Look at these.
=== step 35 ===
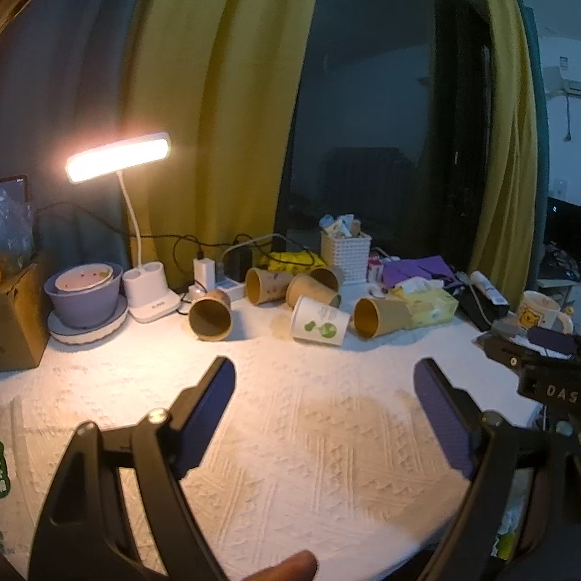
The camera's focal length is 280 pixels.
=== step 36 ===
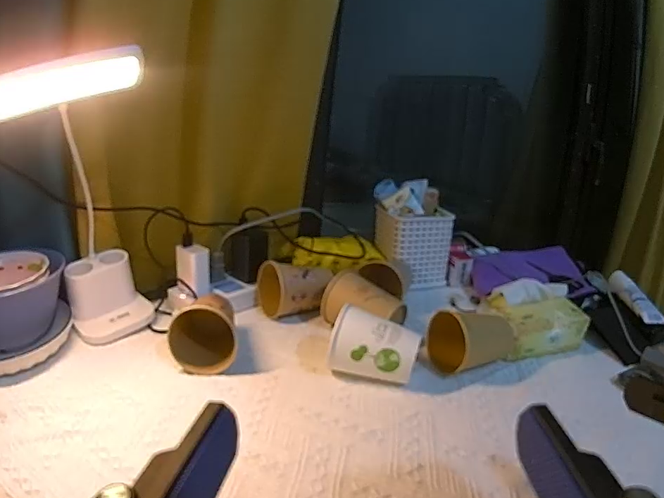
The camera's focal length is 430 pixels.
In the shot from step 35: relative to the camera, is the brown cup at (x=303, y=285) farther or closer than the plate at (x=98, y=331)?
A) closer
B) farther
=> B)
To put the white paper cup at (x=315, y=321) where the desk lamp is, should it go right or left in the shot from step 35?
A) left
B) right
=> A)
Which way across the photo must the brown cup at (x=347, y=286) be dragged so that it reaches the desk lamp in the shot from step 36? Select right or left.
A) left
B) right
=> A)
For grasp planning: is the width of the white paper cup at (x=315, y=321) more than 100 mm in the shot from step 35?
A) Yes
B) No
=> B)
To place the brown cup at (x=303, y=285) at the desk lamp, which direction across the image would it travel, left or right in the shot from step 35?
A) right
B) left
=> B)
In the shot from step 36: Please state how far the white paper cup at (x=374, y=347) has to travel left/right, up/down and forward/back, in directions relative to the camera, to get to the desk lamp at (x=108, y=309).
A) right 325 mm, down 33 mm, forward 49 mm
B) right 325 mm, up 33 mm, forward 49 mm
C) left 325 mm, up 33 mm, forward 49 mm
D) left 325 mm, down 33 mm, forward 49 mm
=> C)
